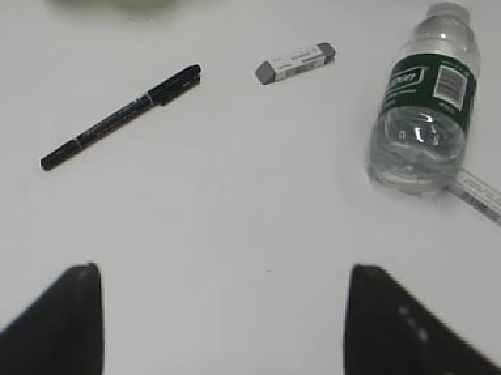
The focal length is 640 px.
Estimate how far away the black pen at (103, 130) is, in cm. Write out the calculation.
Actual size ~ 14.0 cm
Edge pixels: (42, 168), (200, 70)
Size in the image = sqrt((200 - 42)**2 + (168 - 70)**2) = 186 px
Distance from the camera = focal length * actual size / size in the image = 640 * 14.0 / 186 = 48.2 cm
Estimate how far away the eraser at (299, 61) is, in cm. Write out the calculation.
Actual size ~ 6.7 cm
Edge pixels: (256, 76), (334, 50)
Size in the image = sqrt((334 - 256)**2 + (76 - 50)**2) = 82 px
Distance from the camera = focal length * actual size / size in the image = 640 * 6.7 / 82 = 52.3 cm
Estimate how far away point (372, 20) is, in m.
0.552
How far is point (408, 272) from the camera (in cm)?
40.3
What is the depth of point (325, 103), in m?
0.490
